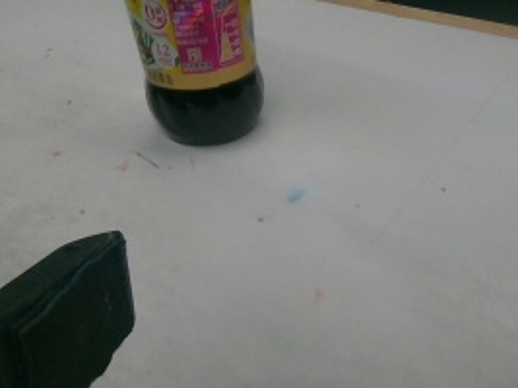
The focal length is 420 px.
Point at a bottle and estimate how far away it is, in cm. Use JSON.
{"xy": [193, 33], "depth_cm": 19.3}
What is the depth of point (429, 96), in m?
0.279
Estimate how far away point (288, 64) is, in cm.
31.6
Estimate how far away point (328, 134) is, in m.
0.245
